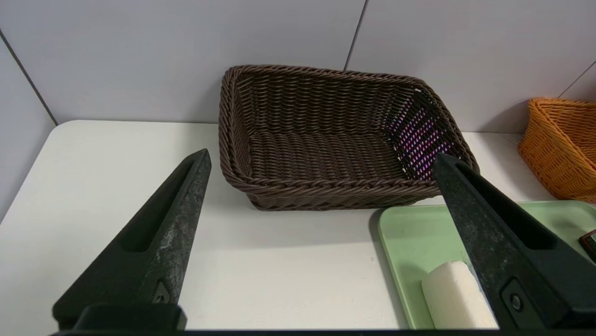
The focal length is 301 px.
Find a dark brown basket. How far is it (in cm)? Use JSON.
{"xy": [325, 186], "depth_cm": 29.6}
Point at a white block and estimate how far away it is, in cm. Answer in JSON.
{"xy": [457, 295], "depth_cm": 29.2}
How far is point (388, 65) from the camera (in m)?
0.426
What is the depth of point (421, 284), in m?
0.351
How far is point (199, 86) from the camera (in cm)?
41.3
